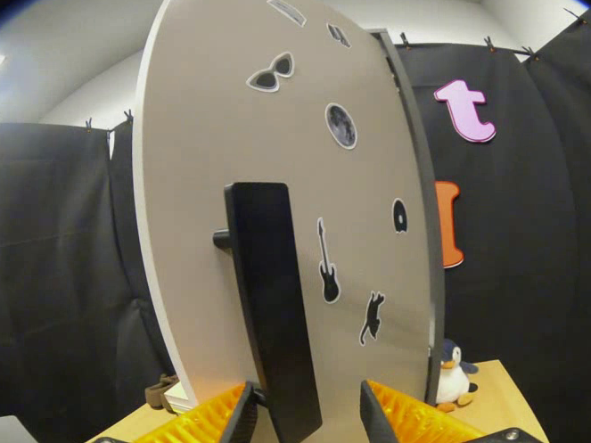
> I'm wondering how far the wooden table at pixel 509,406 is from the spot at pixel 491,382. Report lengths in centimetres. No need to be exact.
The distance is about 14 centimetres.
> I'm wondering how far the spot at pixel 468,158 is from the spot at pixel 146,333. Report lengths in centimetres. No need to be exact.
The distance is about 140 centimetres.
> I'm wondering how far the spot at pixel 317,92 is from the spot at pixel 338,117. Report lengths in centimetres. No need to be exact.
The distance is about 3 centimetres.
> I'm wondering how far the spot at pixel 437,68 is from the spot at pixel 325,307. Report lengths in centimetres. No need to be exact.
The distance is about 107 centimetres.
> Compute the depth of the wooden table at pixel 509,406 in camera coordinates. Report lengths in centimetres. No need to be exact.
The camera is 42 centimetres from the wooden table at pixel 509,406.
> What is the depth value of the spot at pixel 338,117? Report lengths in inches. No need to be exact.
Close to 9 inches.
